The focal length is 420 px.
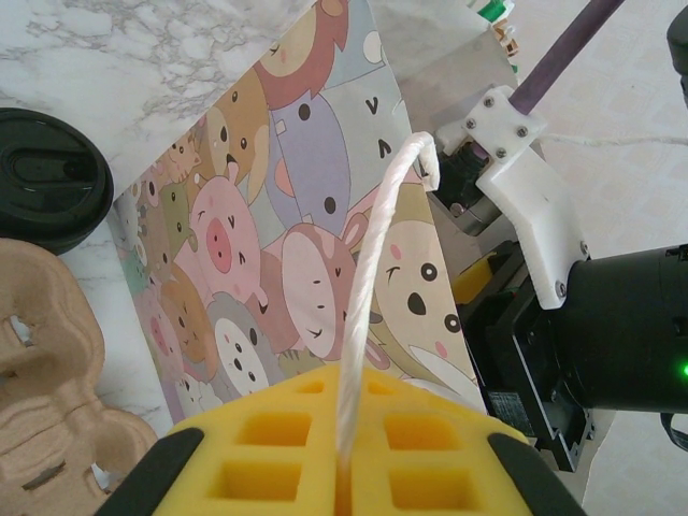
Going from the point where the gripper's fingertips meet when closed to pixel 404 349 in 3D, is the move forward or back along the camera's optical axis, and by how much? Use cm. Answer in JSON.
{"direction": "forward", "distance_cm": 4.5}

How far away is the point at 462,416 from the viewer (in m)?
0.07

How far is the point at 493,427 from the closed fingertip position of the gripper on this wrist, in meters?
0.04

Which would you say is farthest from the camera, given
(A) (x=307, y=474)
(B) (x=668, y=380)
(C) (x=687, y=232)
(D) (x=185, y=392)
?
(C) (x=687, y=232)

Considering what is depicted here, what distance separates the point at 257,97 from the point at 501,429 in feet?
0.47

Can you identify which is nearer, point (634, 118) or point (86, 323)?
point (86, 323)

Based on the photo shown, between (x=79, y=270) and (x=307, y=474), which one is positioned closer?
(x=307, y=474)

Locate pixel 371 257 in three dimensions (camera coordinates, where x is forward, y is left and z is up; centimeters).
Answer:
(7.7, -0.5, 0.0)

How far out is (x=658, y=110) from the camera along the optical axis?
1.594 ft

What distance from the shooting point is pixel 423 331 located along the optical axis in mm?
135

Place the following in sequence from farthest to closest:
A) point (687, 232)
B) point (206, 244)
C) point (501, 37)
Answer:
point (687, 232) > point (501, 37) > point (206, 244)

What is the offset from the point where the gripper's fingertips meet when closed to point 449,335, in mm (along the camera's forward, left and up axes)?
(34, -32, 5)

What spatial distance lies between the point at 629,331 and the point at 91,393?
0.883 feet

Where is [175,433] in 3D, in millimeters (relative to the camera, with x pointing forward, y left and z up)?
(63, 25, -27)

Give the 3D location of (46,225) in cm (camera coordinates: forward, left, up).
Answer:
(24.2, 17.2, 1.8)

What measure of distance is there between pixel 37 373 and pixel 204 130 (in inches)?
7.26

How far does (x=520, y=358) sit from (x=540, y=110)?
1.752 ft

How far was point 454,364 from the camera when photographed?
5.10 inches

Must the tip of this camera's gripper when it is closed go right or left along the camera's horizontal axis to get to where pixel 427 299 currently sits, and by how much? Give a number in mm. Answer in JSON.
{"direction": "right", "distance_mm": 26}

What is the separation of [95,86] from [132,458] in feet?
0.91

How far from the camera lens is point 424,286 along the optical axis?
133mm

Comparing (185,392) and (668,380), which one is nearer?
(668,380)

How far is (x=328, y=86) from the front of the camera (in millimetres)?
139

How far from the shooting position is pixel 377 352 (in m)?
0.14

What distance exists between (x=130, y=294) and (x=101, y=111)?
14.7 cm

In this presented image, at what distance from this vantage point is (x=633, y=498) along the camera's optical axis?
1.990ft

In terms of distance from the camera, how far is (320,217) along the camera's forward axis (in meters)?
0.15
